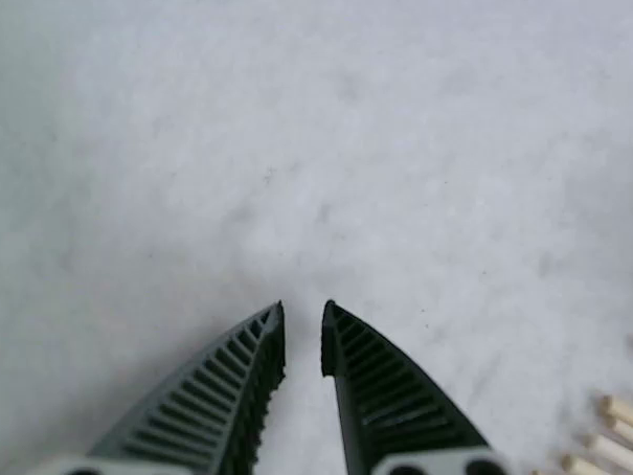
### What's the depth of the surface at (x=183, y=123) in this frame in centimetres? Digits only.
14.8

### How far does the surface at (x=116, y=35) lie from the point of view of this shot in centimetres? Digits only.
15.3

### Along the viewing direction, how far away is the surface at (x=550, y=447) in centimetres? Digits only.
13.9

